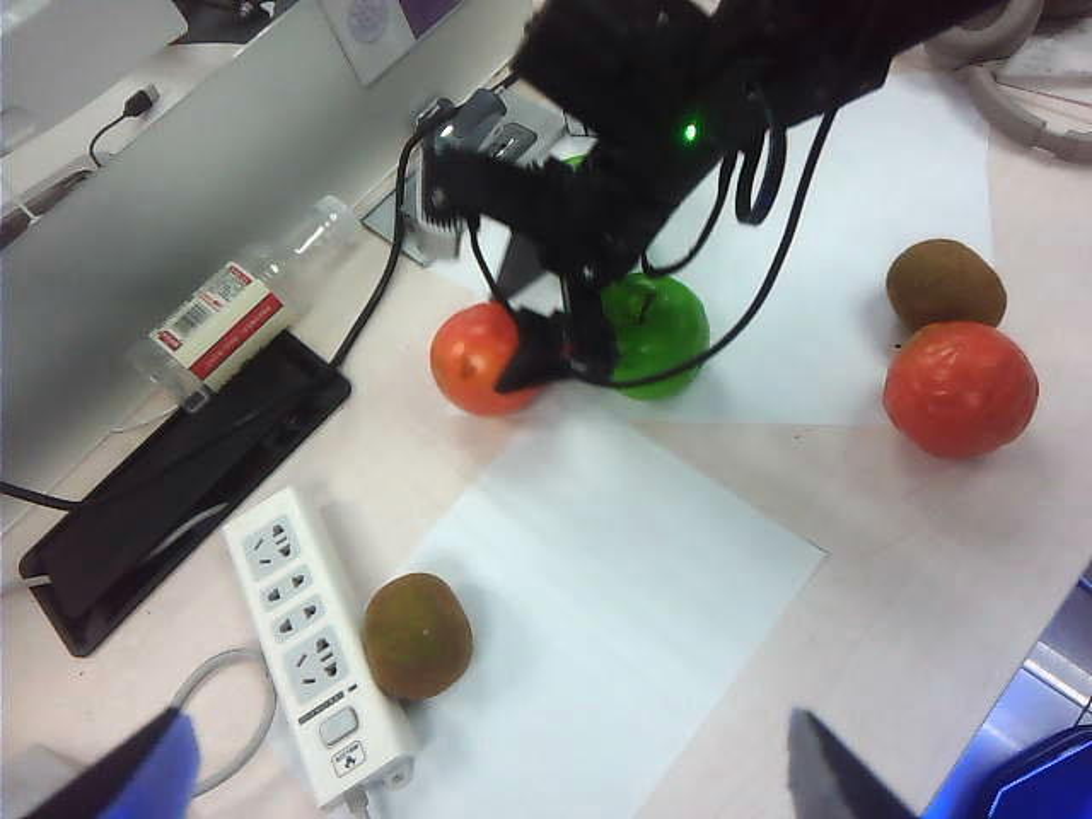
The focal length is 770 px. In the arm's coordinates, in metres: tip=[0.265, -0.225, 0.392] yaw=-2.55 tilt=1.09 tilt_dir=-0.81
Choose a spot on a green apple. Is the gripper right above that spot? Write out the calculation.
Green apple: at (657, 316)
Spot straight below the gripper: below the picture
Offset right in the picture ~ -0.018 m
Offset up in the picture ~ 0.284 m
Picture right, in the arm's axes = (cos(yaw), sin(yaw)) = (cos(-2.55), sin(-2.55)) = (-0.830, -0.558)
Picture up, in the arm's axes = (-sin(yaw), cos(yaw)) = (0.558, -0.830)
Move = offset right * picture right + offset up * picture up = -0.018 * (-0.830, -0.558) + 0.284 * (0.558, -0.830) = (0.173, -0.226) m
Target = tip + move = (0.265, -0.225) + (0.173, -0.226) = (0.438, -0.451) m
Length of the move = sqrt(0.173**2 + (-0.226)**2) = 0.285 m
Lined up (within 0.02 m)? 0.285 >= 0.02, so no
